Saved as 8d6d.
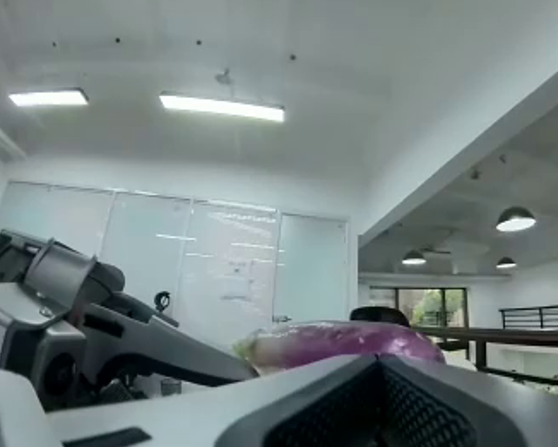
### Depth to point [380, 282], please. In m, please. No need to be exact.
roughly 5.4 m

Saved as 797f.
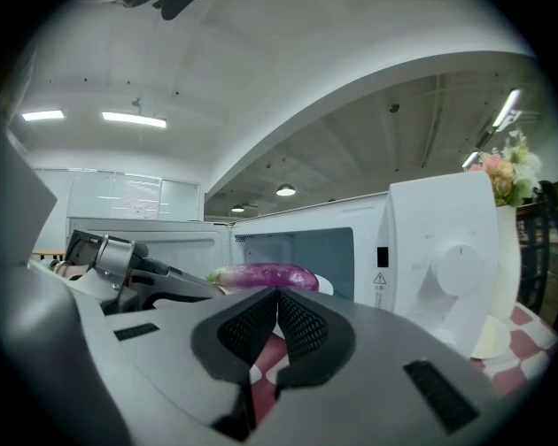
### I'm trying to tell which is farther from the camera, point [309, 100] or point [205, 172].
point [205, 172]

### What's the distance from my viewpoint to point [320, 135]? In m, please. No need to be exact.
roughly 2.7 m

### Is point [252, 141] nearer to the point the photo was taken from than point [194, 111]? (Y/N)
Y

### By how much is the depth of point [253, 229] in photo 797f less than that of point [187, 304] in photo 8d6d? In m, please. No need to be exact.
2.7 m

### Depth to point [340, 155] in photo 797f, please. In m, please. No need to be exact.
roughly 3.3 m

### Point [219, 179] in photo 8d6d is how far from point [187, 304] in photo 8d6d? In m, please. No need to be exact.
roughly 1.6 m

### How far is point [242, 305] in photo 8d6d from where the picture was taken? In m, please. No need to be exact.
roughly 3.0 m

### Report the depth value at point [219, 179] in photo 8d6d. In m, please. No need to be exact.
roughly 3.5 m

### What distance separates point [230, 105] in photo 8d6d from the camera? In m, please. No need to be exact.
roughly 2.4 m

